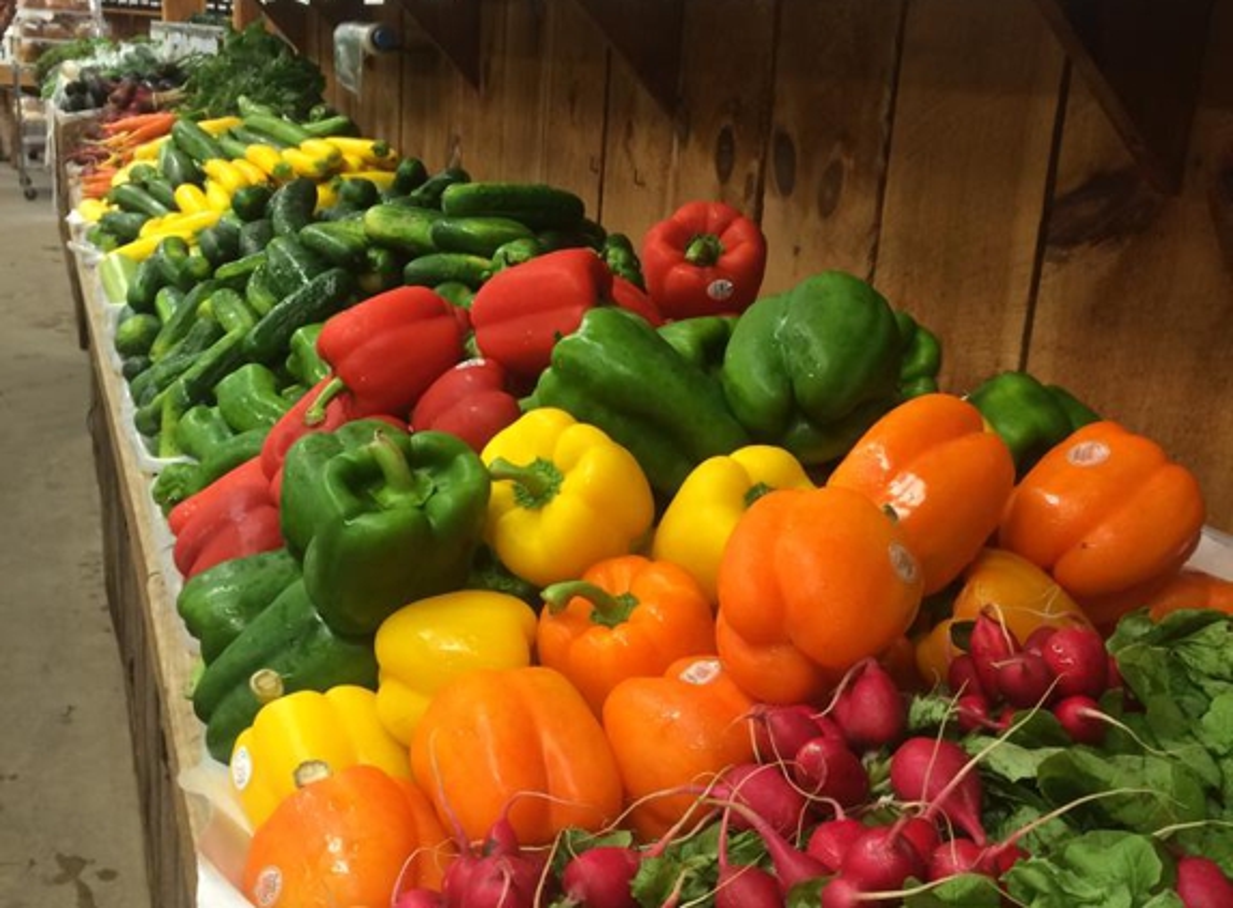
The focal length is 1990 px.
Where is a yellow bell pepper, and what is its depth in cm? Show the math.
Position in the image: (1003, 601)
Endpoints: (917, 646), (1053, 579)
Size in the image = √((1053 - 917)² + (646 - 579)²) = 152 px
True size ≈ 7.1 cm
Depth = focal length · true size / size in the image = 1990 · 7.1 / 152 = 93.0 cm
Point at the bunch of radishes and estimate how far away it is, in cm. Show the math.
Position in the image: (1033, 676)
Endpoints: (947, 672), (1120, 683)
Size in the image = √((1120 - 947)² + (683 - 672)²) = 173 px
True size ≈ 7.3 cm
Depth = focal length · true size / size in the image = 1990 · 7.3 / 173 = 84.0 cm
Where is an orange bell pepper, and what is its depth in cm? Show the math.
Position in the image: (812, 592)
Endpoints: (741, 687), (876, 506)
Size in the image = √((876 - 741)² + (687 - 506)²) = 226 px
True size ≈ 10.0 cm
Depth = focal length · true size / size in the image = 1990 · 10.0 / 226 = 88.1 cm
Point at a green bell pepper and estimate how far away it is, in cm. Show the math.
Position in the image: (640, 396)
Endpoints: (562, 338), (728, 452)
Size in the image = √((728 - 562)² + (452 - 338)²) = 201 px
True size ≈ 11.0 cm
Depth = focal length · true size / size in the image = 1990 · 11.0 / 201 = 108.9 cm
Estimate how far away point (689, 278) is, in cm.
128.2
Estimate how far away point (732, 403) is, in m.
1.093
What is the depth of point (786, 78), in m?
1.334
